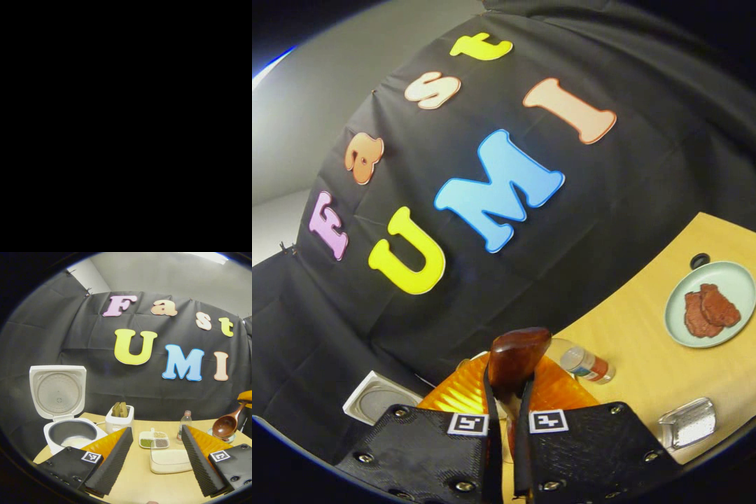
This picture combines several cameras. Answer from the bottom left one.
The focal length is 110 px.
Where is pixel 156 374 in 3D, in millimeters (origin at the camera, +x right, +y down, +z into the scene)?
(239, -34, 872)

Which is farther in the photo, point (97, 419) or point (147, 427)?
point (97, 419)

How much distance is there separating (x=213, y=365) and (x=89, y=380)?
110.1cm

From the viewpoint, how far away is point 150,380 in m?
0.882

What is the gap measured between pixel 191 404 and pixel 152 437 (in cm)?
51.5

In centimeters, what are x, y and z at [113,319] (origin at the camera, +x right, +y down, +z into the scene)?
(-15.3, -59.4, 90.1)

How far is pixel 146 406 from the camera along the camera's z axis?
90.4cm

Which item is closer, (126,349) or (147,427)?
(147,427)

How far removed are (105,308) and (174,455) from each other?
1381 mm

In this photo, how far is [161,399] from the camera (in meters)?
0.878

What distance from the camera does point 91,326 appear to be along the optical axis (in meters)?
0.924

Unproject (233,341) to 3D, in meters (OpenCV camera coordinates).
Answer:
(1.009, -0.435, 0.655)

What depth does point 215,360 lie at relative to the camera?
73.5 centimetres

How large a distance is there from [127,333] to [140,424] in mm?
832

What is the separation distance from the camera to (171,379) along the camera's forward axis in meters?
0.850

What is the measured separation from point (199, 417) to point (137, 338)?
3.242 ft

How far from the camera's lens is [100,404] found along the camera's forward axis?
0.944 m

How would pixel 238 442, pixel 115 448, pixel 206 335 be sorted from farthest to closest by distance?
pixel 206 335
pixel 238 442
pixel 115 448

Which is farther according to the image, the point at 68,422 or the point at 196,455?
the point at 68,422

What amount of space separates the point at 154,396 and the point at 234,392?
2.616 feet

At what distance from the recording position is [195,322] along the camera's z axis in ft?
2.511

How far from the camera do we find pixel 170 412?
873 mm

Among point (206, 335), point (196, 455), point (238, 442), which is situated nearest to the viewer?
point (196, 455)
